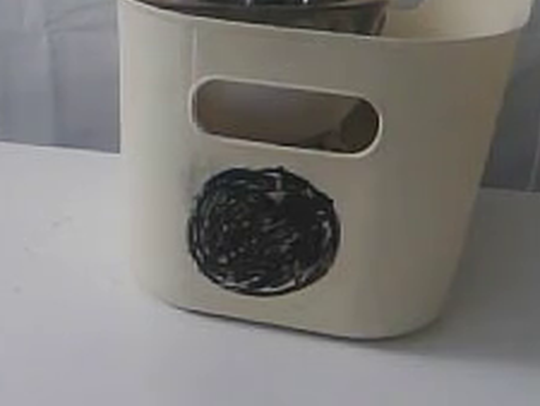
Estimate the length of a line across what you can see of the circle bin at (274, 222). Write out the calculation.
True size ≈ 18.1 cm
Edges: (120, 105), (490, 137)
Size in the image = sqrt((490 - 120)^2 + (137 - 105)^2) = 371 px
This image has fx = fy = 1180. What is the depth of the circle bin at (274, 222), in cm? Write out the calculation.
Distance = focal length * true size / size in the image = 1180 * 18.1 / 371 = 57.6 cm
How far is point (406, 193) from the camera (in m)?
0.558
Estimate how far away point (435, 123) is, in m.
0.551
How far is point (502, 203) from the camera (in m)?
0.763
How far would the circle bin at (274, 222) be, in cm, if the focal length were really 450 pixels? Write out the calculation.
Distance = focal length * true size / size in the image = 450 * 18.1 / 371 = 22.0 cm
